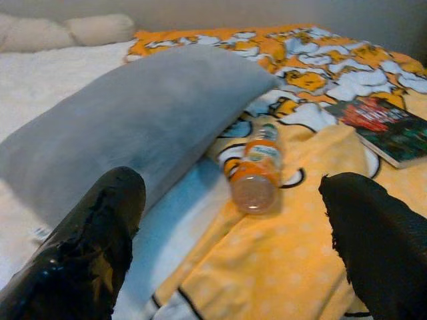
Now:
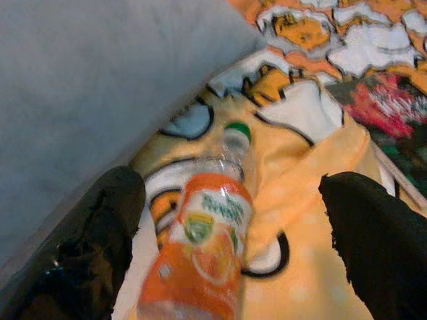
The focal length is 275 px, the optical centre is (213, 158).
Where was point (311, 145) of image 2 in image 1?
[315, 132]
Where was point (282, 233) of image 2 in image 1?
[300, 168]
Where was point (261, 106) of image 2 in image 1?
[281, 117]
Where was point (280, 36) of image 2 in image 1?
[290, 84]
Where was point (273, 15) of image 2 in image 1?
[284, 72]
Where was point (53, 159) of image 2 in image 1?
[183, 129]
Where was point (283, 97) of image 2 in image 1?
[295, 112]
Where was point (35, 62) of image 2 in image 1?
[175, 88]
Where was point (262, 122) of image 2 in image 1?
[283, 124]
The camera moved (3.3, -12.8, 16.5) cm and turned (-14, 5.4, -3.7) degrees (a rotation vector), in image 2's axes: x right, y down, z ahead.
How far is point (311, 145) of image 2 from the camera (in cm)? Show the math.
Match in image 1: (315, 132)
Lens distortion: small
Corrected for the turn = (315, 132) rotated by (14, -5.4, 3.7) degrees = (294, 69)
Shift in y = 69 - 145 = -76 px
Pixels from centre = 69 - 158 = -89 px
Depth = (focal length · move down - pixels from centre · move ahead) / shift = (275 · (-12.8) - (-89) · 16.5) / (-76) = (-3520 - (-1468.5)) / (-76) = -2051.5 / (-76) = 27.0 cm
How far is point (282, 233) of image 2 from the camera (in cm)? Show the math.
Match in image 1: (300, 168)
Lens distortion: small
Corrected for the turn = (300, 168) rotated by (14, -5.4, 3.7) degrees = (275, 105)
Shift in y = 105 - 233 = -128 px
Pixels from centre = 105 - 158 = -53 px
Depth = (focal length · move down - pixels from centre · move ahead) / shift = (275 · (-12.8) - (-53) · 16.5) / (-128) = (-3520 - (-874.5)) / (-128) = -2645.5 / (-128) = 20.7 cm
